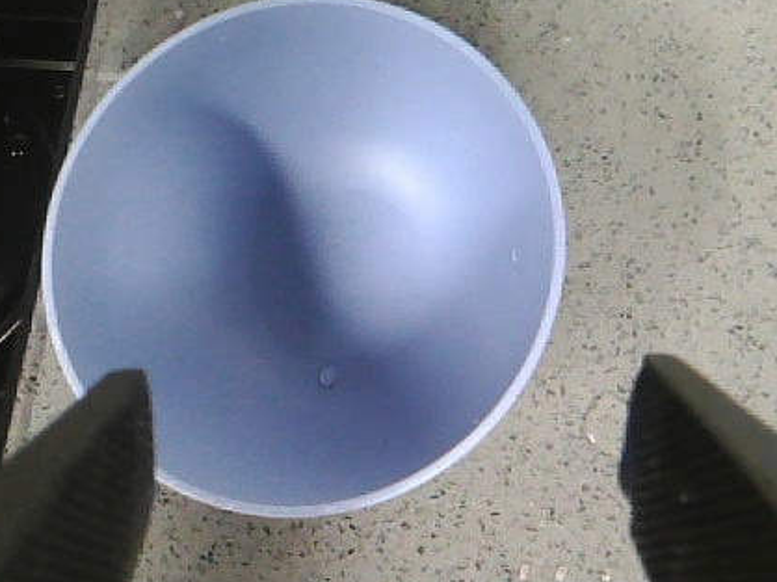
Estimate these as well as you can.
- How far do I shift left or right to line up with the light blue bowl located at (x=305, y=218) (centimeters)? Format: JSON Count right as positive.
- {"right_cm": -3.0}
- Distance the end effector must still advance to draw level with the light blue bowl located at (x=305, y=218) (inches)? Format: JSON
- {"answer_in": 7.9}
